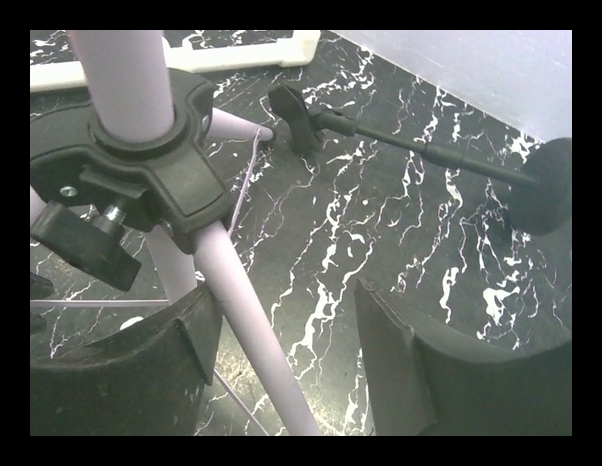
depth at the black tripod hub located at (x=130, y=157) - 4.0 in
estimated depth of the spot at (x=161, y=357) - 3.0 in
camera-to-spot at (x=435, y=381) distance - 2.6 in
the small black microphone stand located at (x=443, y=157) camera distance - 15.8 in
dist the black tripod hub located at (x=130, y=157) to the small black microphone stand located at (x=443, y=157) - 14.4 in
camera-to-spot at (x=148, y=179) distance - 4.0 in
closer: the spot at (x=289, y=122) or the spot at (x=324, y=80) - the spot at (x=289, y=122)
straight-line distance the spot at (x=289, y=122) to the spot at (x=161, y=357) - 14.5 in
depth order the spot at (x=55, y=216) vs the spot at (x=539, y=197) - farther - the spot at (x=539, y=197)
